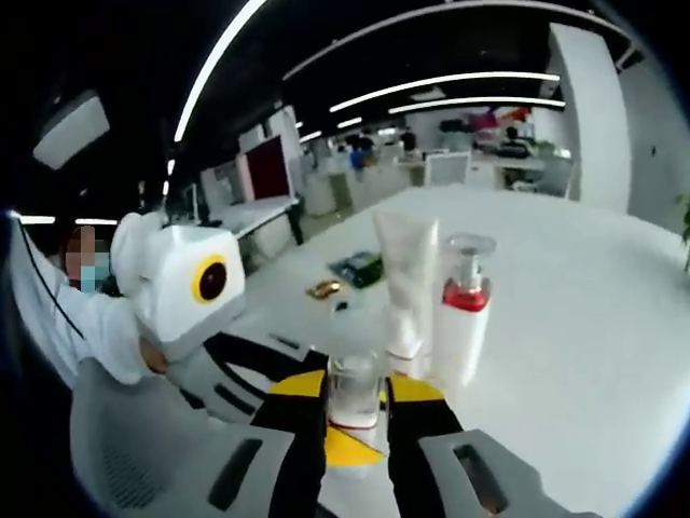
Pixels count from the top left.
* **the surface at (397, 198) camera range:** 1025 millimetres
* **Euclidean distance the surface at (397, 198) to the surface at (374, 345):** 860 millimetres
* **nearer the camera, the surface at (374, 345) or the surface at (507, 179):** the surface at (374, 345)
